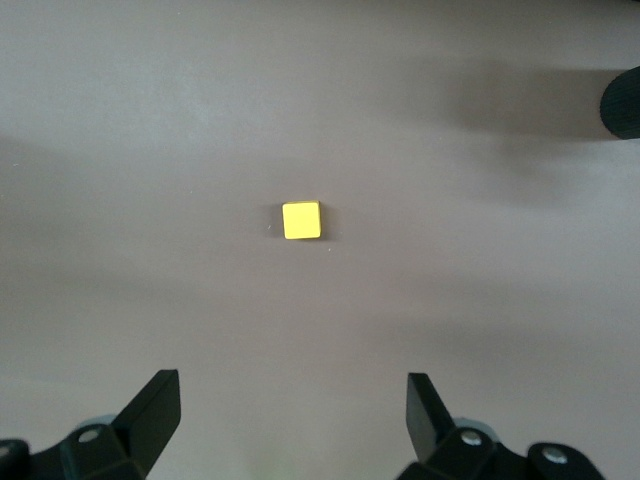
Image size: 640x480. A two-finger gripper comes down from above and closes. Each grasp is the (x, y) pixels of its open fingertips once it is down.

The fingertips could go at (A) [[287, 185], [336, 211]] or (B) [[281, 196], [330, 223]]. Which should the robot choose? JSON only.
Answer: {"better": "B", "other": "slips"}

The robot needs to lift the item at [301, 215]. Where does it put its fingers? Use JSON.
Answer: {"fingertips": [[279, 218], [326, 217]]}

